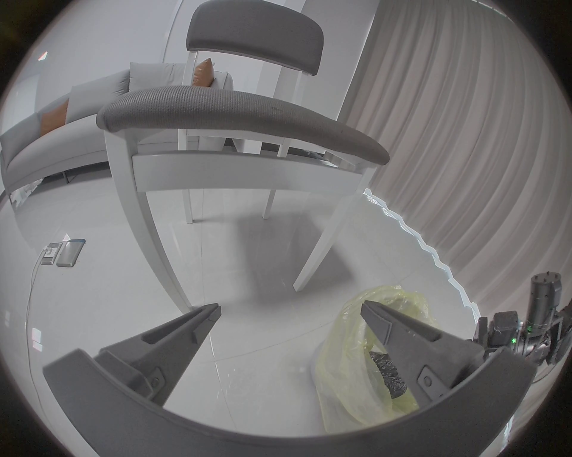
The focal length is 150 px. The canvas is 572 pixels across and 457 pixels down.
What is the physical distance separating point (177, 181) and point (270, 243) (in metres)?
0.49

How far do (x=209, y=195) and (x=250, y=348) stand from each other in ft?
2.33

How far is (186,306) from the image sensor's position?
0.978ft

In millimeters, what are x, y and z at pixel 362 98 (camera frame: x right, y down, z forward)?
(862, -1489, 1297)

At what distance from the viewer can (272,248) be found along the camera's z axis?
23.25 inches

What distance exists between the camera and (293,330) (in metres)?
0.38

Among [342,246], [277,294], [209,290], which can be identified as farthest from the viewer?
[342,246]

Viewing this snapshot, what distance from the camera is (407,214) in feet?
3.73

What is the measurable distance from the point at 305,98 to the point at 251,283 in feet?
6.19

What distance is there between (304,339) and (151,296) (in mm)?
440

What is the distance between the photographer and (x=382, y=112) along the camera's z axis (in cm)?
114.0

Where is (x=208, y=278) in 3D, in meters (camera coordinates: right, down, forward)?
(-0.236, 0.147, 0.426)

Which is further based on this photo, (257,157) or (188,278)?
(188,278)

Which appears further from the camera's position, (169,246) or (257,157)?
(169,246)

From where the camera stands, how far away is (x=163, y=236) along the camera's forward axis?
479 millimetres

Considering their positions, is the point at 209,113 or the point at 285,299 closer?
the point at 209,113

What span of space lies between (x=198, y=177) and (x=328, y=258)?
1.925 ft

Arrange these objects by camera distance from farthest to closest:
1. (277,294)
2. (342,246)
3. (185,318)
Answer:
1. (342,246)
2. (277,294)
3. (185,318)

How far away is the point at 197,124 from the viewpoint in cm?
9.3

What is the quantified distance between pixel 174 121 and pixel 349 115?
211.7 centimetres

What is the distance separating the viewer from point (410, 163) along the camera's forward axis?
1.06m

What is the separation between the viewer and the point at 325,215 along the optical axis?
893 mm

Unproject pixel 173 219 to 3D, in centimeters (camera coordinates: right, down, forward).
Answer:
(-46.8, -4.3, 55.4)
